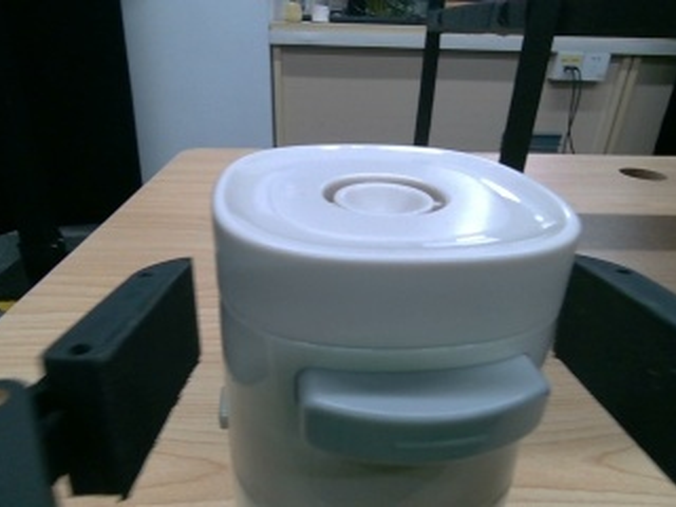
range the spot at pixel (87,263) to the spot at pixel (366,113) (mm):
1413
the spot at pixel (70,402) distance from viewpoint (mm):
63
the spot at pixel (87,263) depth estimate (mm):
340
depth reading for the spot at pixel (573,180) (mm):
512
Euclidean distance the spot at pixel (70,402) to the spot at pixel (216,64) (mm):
1667
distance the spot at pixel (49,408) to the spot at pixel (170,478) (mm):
129
